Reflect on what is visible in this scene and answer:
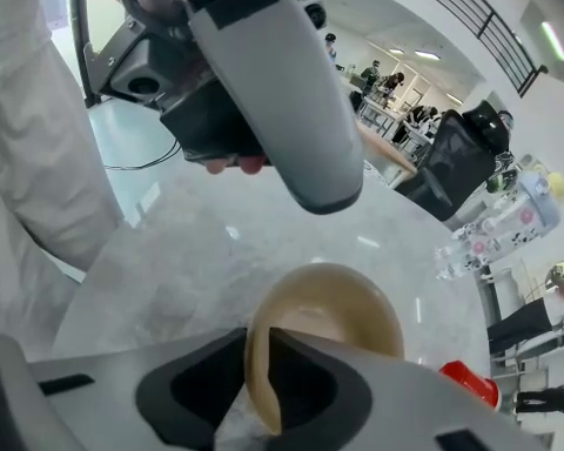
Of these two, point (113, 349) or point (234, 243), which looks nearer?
point (113, 349)

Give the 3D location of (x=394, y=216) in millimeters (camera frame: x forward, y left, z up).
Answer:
(289, -196, 18)

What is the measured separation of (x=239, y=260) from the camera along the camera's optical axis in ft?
0.514

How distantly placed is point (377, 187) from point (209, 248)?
320mm

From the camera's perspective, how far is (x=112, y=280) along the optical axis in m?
0.105

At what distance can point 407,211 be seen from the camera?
0.317 m

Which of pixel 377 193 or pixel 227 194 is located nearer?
pixel 227 194

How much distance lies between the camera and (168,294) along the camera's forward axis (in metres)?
0.118

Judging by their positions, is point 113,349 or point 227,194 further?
point 227,194

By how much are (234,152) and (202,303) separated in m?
0.114

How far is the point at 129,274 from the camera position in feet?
0.373

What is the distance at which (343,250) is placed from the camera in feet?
0.675

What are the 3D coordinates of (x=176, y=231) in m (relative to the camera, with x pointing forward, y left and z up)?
(0.151, 0.100, -0.005)

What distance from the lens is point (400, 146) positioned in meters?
3.275

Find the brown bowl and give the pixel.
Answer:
[341,309]

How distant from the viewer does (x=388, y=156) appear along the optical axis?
0.666m

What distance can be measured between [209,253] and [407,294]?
0.246m

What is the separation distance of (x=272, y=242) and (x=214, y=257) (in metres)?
0.060
